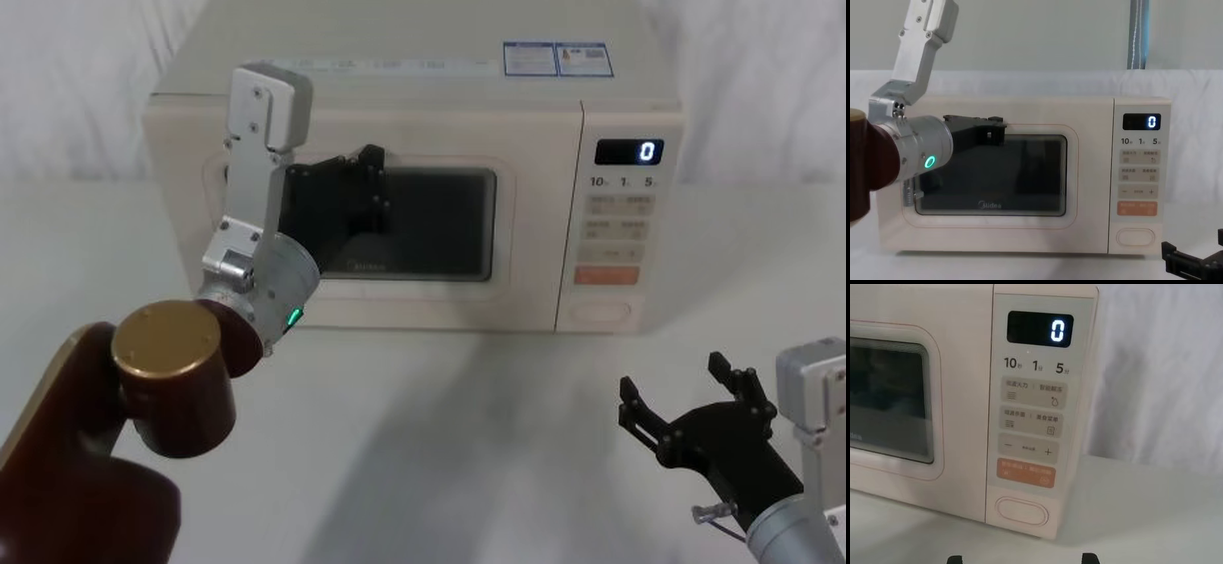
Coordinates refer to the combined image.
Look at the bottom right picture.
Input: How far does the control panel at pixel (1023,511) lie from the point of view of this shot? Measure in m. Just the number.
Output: 0.314
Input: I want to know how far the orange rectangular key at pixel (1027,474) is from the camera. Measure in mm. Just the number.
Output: 292
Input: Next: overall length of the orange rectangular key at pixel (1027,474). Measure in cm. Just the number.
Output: 5.7
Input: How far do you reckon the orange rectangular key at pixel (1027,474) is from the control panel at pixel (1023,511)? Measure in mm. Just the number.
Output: 46
